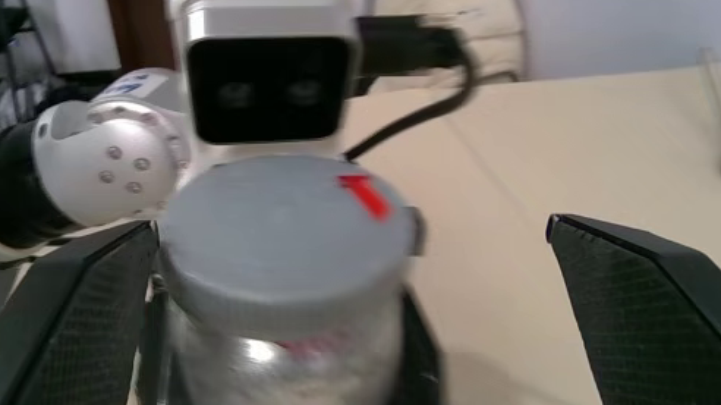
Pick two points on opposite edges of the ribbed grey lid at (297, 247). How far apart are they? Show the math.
Physical span ≈ 4.0 cm
Edges: (164, 247), (412, 247)
Span in the image = 412 - 164 = 248 px
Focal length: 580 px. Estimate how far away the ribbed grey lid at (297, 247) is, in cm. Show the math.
Depth = focal length * physical span / span in the image = 580 * 4.0 / 248 = 9.4 cm
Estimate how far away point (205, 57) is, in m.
0.13
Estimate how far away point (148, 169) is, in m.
0.22
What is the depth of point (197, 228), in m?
0.10
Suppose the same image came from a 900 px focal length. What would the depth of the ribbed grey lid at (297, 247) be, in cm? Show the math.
Depth = focal length * physical span / span in the image = 900 * 4.0 / 248 = 14.5 cm
